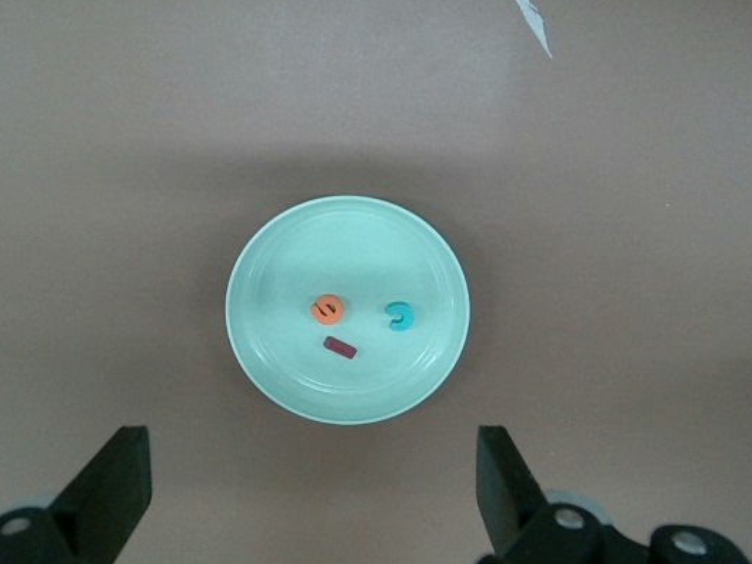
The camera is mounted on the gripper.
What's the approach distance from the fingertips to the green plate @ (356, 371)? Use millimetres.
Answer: 313 millimetres.
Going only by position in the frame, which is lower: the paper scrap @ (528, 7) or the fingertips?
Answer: The fingertips.
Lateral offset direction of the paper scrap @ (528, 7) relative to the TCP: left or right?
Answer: Right.
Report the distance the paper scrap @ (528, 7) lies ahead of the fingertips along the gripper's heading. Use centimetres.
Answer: 27.7 centimetres.
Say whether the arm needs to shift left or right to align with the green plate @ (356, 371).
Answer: Right.
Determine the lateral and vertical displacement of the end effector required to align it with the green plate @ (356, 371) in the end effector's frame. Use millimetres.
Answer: Right 15 millimetres, then down 91 millimetres.
